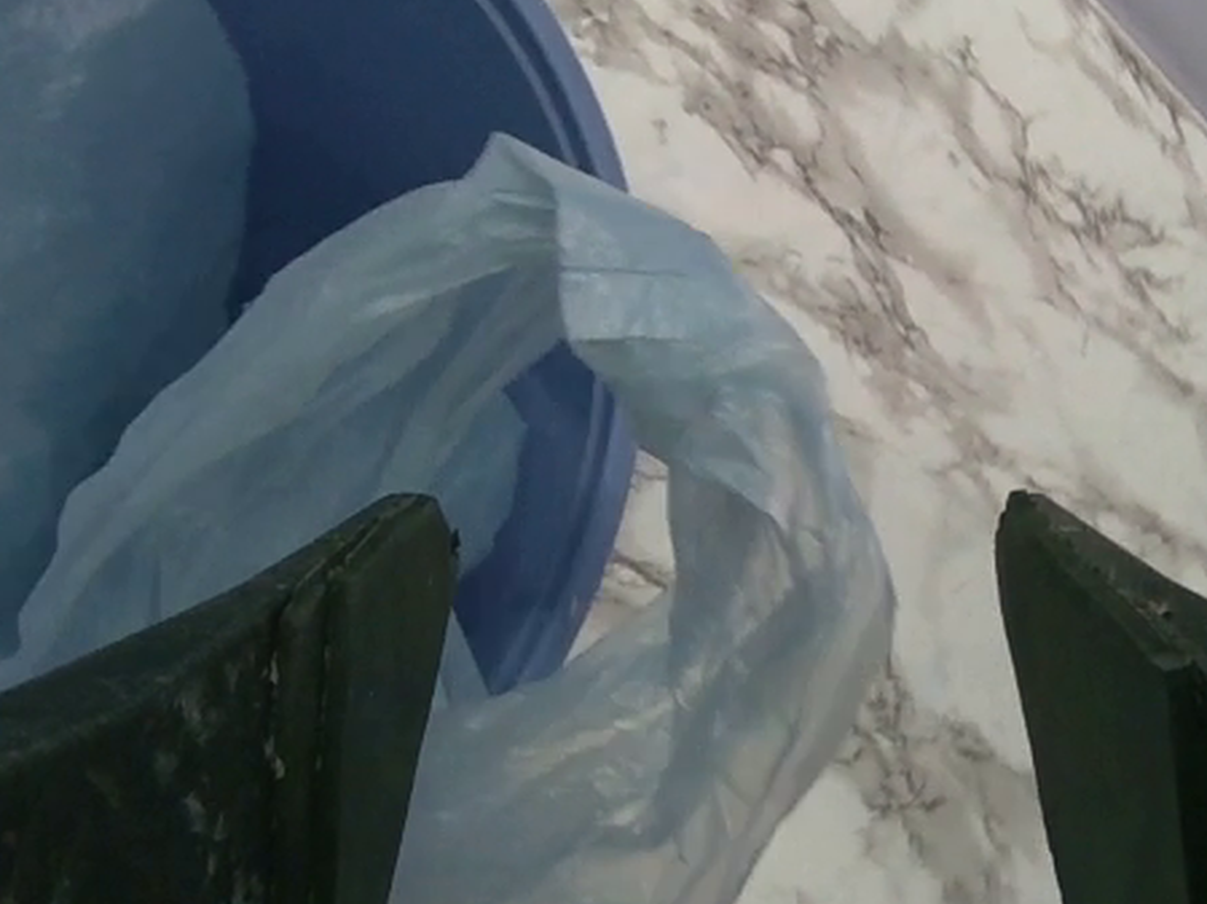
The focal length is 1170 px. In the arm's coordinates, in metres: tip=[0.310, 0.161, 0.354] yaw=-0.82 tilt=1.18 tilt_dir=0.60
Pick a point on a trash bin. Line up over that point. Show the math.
Trash bin: pixel (395, 30)
Going straight down, the gripper lands at: (608, 569)
Offset right in the picture ~ -0.045 m
Offset up in the picture ~ 0.122 m
Picture right, in the arm's axes = (cos(yaw), sin(yaw)) = (cos(-0.82), sin(-0.82)) = (0.682, -0.731)
Picture up, in the arm's axes = (-sin(yaw), cos(yaw)) = (0.731, 0.682)
Move = offset right * picture right + offset up * picture up = -0.045 * (0.682, -0.731) + 0.122 * (0.731, 0.682) = (0.058, 0.116) m
New position = tip + move = (0.310, 0.161) + (0.058, 0.116) = (0.368, 0.277) m
Length of the move = sqrt(0.058**2 + 0.116**2) = 0.130 m
Lined up to begin with (within 0.02 m)? 0.130 >= 0.02, so no
